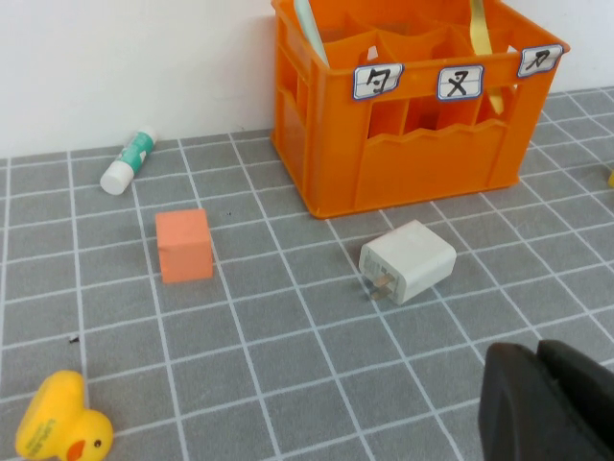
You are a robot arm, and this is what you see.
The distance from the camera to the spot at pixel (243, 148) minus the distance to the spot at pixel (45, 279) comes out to 15.2 centimeters.
